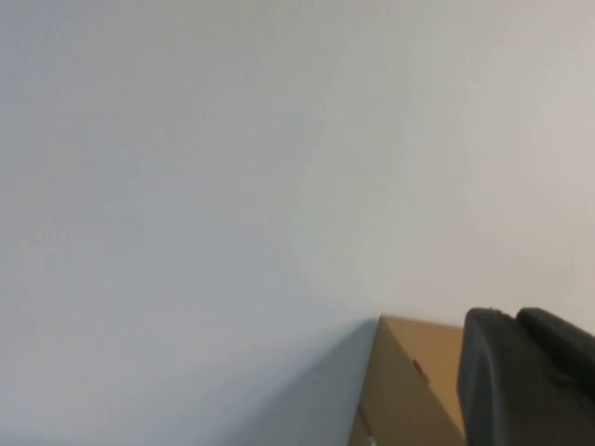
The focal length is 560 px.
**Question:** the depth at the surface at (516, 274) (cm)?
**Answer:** 74.8 cm

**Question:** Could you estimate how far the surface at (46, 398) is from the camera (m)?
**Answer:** 0.731 m

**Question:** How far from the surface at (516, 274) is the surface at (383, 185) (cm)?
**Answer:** 22.4 cm

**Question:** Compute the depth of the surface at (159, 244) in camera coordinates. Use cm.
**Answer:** 68.1 cm

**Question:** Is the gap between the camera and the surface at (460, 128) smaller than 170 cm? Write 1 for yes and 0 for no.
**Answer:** 1

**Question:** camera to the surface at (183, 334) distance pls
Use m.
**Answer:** 0.723 m

